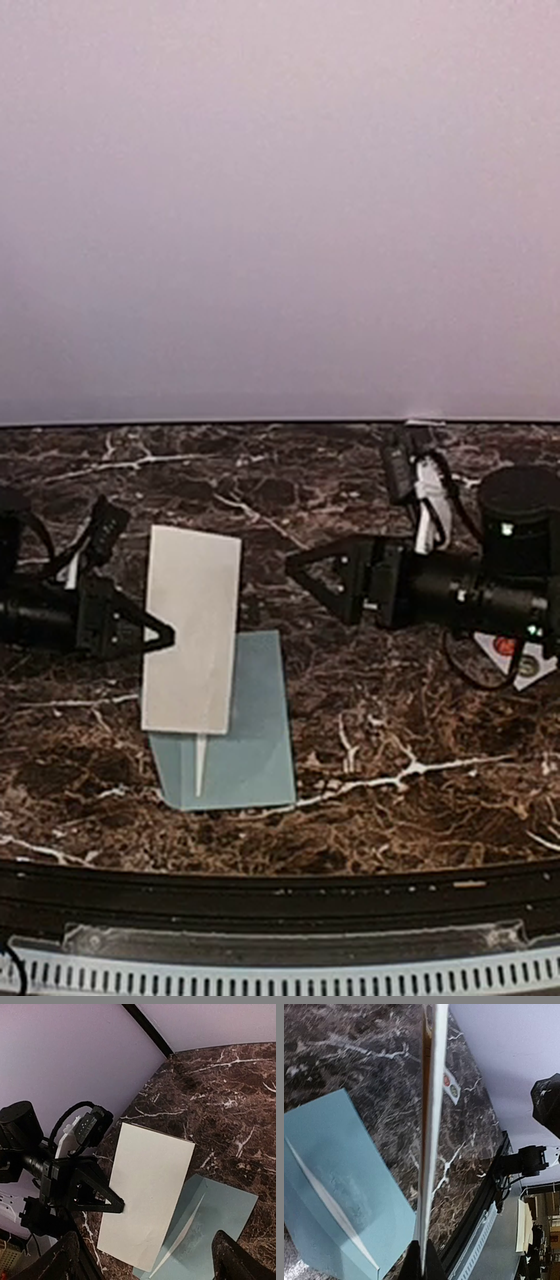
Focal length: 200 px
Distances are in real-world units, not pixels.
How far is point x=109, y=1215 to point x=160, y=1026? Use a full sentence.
From point x=109, y=1215 to point x=160, y=1026 it is 726 millimeters.

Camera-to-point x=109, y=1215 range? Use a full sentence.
The camera is separated from point x=109, y=1215 by 241 millimeters.

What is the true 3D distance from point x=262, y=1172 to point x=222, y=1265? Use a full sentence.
A string stretched from point x=262, y=1172 to point x=222, y=1265 would measure 244 millimeters.

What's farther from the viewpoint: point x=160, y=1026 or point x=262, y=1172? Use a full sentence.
Of the pair point x=160, y=1026 and point x=262, y=1172, the one farther out is point x=160, y=1026.

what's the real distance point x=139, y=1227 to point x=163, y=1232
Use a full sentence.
distance from point x=139, y=1227 to point x=163, y=1232 is roughly 30 millimeters

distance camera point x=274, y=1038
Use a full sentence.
Point x=274, y=1038 lies at roughly 411 millimeters from the camera.

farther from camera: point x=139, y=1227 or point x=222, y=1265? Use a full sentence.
Between point x=222, y=1265 and point x=139, y=1227, the one that lies farther from the camera is point x=139, y=1227.

